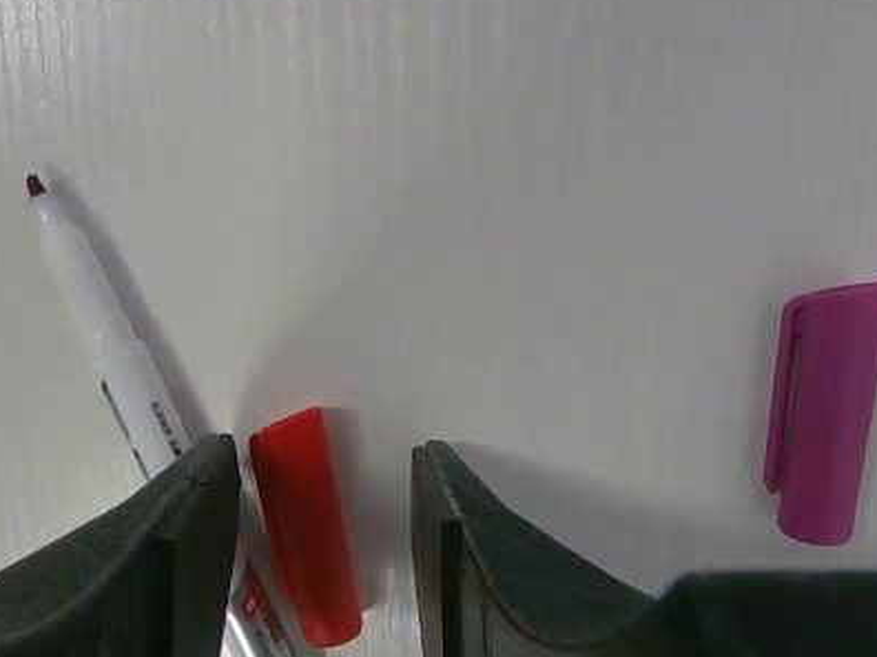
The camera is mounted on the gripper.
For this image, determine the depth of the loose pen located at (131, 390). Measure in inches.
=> 6.1in
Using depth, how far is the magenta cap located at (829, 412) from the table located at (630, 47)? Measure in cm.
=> 6.4cm
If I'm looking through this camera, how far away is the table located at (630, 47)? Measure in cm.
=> 13.5cm
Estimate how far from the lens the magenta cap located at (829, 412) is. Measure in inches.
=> 5.2in
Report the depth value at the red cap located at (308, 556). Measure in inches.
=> 5.9in
